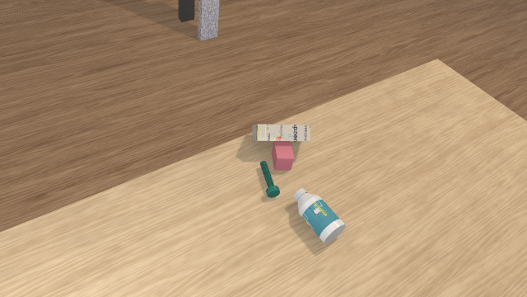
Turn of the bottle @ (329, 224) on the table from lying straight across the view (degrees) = 54
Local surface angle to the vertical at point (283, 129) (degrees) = 47
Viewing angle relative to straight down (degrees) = 43
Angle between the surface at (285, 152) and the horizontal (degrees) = 0
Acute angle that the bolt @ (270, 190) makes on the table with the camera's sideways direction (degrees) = 75
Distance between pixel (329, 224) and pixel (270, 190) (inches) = 6
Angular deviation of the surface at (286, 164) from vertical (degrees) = 0
